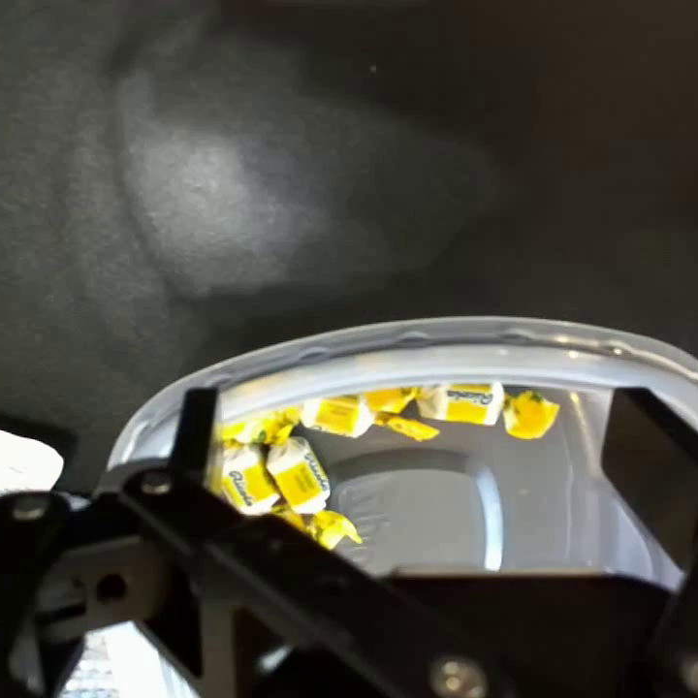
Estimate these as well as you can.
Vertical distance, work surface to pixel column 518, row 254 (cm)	0.0
